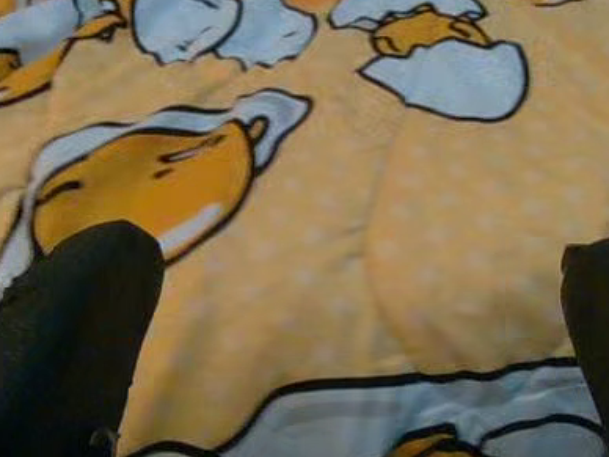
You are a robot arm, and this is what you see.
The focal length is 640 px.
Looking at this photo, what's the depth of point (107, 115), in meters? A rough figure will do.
0.45 meters
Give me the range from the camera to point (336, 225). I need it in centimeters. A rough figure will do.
36 centimeters
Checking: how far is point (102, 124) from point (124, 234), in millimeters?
359 millimeters
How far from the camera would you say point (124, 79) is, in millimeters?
490 millimeters
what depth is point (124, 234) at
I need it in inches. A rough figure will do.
4 inches
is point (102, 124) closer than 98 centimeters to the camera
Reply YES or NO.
YES
